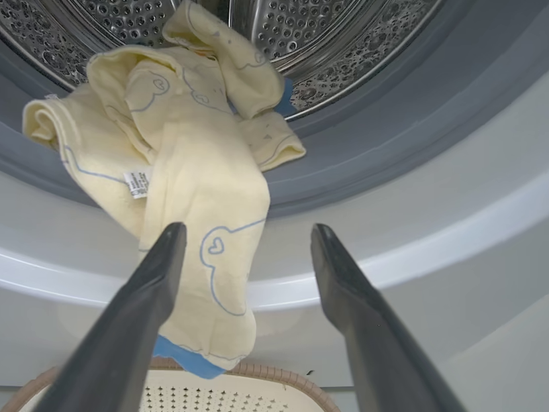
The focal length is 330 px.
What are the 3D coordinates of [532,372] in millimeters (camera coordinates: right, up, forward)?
(386, -250, 515)

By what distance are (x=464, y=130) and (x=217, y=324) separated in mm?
167

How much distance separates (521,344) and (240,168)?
23.79 inches

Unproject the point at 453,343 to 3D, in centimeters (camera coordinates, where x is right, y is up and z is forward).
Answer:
(17.4, -13.4, 33.5)

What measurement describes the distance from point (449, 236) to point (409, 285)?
4.4 cm

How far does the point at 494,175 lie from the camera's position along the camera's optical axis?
187 millimetres

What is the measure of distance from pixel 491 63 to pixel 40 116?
0.669 feet

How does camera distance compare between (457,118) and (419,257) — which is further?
(419,257)

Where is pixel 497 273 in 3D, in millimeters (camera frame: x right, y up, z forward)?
(154, -47, 238)

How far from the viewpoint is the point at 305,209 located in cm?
19.5

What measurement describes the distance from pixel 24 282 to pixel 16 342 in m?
0.101

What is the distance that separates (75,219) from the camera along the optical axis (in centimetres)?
18.0

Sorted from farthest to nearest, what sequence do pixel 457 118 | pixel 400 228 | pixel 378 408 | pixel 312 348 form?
pixel 312 348
pixel 400 228
pixel 457 118
pixel 378 408

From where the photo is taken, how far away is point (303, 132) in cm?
21.2

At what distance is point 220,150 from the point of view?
17.6cm

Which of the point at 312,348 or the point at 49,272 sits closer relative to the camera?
the point at 49,272

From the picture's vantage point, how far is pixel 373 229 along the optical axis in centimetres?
21.5

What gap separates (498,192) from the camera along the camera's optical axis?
0.196 meters

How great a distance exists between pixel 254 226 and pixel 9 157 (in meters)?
0.126

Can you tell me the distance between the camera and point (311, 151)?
0.190 m

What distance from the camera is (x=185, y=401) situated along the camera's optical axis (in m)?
0.339

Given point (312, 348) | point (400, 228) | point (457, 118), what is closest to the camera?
point (457, 118)
